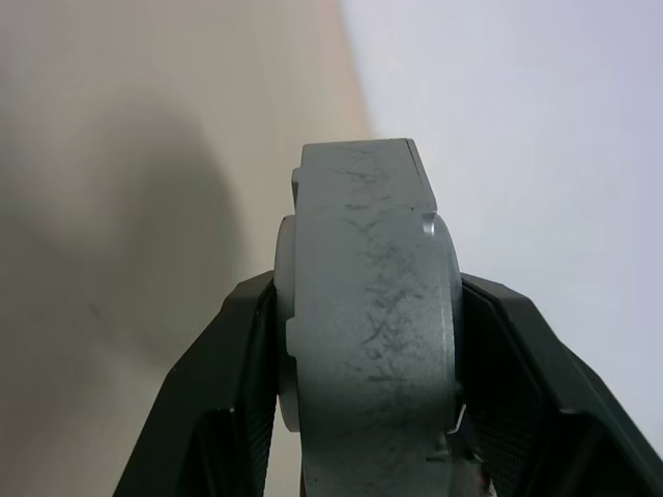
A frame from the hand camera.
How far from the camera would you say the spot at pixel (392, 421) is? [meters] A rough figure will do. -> Roughly 0.07 m from the viewpoint.
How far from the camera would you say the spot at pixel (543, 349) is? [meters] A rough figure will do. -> Roughly 0.07 m from the viewpoint.
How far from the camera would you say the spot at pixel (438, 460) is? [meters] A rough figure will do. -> Roughly 0.08 m from the viewpoint.
